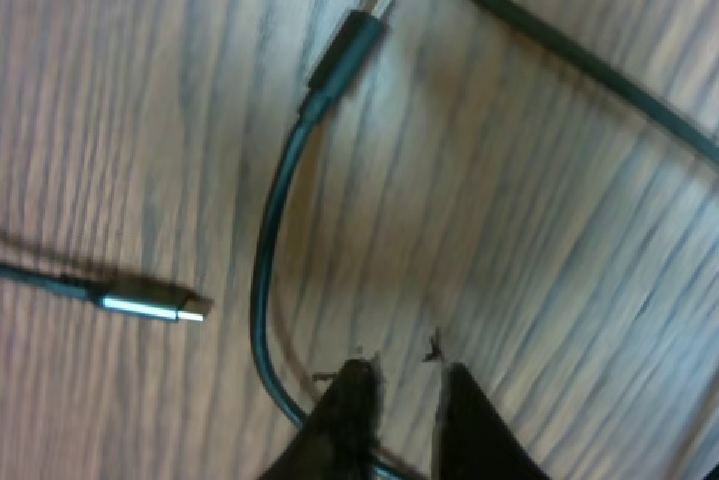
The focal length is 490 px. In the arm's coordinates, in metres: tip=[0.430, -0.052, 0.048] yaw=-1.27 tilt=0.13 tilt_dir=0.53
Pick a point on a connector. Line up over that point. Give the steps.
Connector: at (362, 30)
Spot straight below the gripper: (421, 273)
Offset right in the image ≈ -0.016 m
Offset up in the image ≈ 0.068 m
Image right, in the arm's axes = (cos(yaw), sin(yaw)) = (cos(-1.27), sin(-1.27)) = (0.296, -0.955)
Image up, in the arm's axes = (-sin(yaw), cos(yaw)) = (0.955, 0.296)
Move = offset right · image right + offset up · image up = -0.016 · (0.296, -0.955) + 0.068 · (0.955, 0.296) = (0.060, 0.035) m
Goal = tip + move = (0.430, -0.052) + (0.060, 0.035) = (0.490, -0.017) m
Length of the move = √(0.060² + 0.035²) = 0.069 m
Lined up before the move (within 0.02 m)? 0.069 ≥ 0.02, so no
